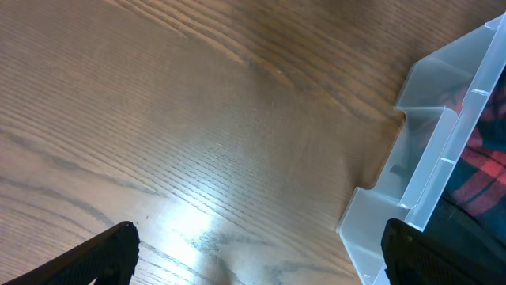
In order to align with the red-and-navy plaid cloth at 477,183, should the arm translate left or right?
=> Right.
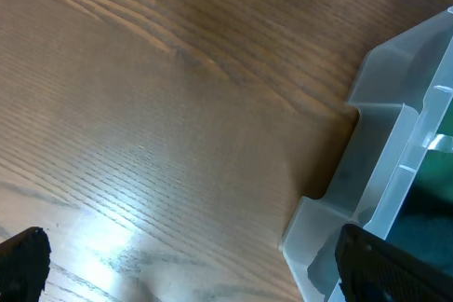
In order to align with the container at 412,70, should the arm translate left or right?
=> Right.
